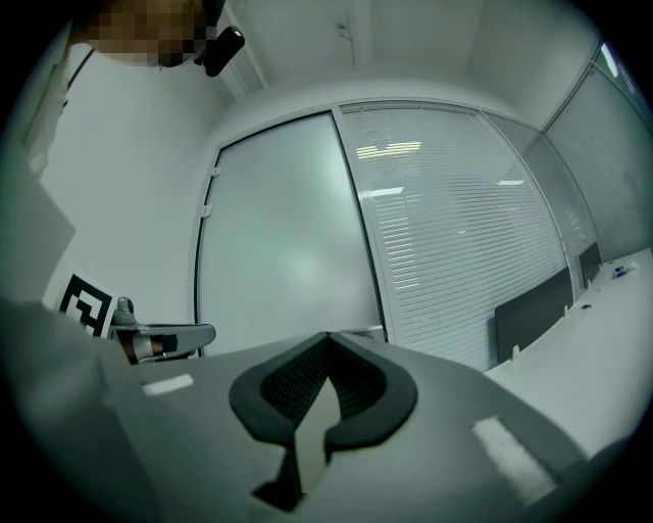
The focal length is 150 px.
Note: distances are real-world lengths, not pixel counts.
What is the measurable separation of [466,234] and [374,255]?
1.345ft

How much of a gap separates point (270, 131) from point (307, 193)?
0.69 m

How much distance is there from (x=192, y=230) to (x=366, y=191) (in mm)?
964

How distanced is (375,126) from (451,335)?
3.544ft

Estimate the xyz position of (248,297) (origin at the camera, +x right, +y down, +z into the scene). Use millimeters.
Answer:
(-338, 169, 594)

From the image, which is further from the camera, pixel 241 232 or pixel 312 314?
pixel 241 232

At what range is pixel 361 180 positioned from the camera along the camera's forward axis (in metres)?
0.62

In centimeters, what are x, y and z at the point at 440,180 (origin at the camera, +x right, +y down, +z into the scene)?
(50.9, -35.3, 56.9)

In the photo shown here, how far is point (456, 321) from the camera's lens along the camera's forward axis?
440 mm

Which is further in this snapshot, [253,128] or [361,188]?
[253,128]

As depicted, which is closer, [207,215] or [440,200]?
[440,200]

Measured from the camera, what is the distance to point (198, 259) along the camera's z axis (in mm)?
686

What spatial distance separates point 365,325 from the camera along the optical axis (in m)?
0.50

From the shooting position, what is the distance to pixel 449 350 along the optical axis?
0.42 m

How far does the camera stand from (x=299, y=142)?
0.77 meters

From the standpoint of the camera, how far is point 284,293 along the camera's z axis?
0.57m

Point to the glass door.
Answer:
(282,245)

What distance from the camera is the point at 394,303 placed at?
0.48 metres
